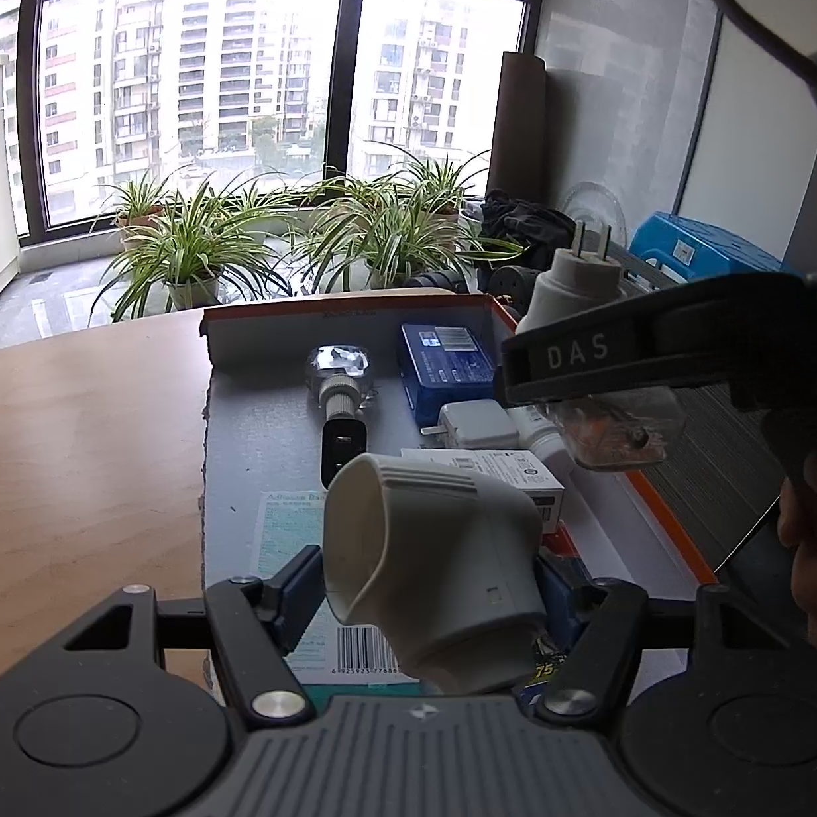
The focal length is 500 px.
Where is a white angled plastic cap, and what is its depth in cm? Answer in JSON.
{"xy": [430, 562], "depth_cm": 11.6}
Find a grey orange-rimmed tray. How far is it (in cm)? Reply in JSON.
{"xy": [258, 429], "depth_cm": 30.5}
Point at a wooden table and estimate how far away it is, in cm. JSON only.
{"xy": [52, 456], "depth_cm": 26.4}
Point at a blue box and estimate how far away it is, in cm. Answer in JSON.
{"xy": [446, 363], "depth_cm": 32.6}
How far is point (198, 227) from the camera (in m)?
1.00
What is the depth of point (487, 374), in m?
0.32
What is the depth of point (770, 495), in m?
0.55
